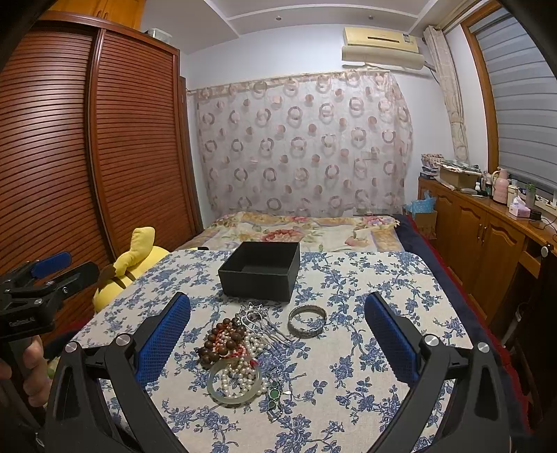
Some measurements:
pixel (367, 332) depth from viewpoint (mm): 272
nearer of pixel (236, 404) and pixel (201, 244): pixel (236, 404)
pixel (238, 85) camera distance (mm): 1877
